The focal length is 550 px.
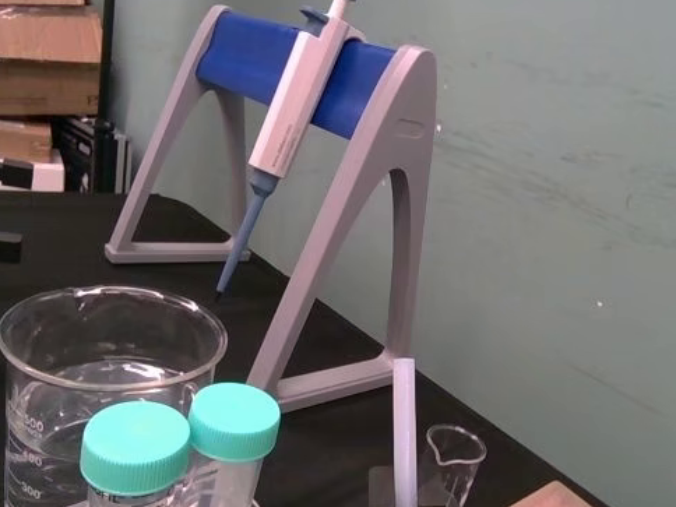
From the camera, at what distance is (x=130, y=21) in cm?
169.9

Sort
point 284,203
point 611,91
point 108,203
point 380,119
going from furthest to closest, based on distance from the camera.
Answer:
point 284,203 > point 108,203 > point 611,91 > point 380,119

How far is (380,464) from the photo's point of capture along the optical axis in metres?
0.386

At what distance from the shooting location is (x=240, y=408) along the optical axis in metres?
0.209

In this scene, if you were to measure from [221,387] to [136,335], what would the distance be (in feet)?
0.296

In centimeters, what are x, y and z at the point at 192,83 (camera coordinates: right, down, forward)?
(-14.5, -16.9, 56.5)

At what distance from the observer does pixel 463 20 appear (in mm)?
783

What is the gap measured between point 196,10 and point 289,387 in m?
1.222

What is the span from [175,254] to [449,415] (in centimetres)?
35.1

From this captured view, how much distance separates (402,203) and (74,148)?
159.4 cm

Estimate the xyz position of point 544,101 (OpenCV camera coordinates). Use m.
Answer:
(0.262, -0.194, 0.695)

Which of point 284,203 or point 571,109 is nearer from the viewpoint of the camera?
point 571,109

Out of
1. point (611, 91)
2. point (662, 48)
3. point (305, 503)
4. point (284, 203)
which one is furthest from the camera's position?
point (284, 203)

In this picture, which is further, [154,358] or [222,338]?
[154,358]

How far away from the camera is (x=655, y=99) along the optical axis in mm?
591

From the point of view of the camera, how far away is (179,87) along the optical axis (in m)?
0.566

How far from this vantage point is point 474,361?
797 millimetres

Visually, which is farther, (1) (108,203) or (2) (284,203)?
(2) (284,203)

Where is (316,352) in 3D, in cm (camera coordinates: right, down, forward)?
(-2.0, 9.3, 51.1)

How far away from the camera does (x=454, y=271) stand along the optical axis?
2.680ft

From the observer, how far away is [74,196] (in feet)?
2.483

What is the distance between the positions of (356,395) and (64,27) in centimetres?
161.5

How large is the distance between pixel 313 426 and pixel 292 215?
2.436 feet
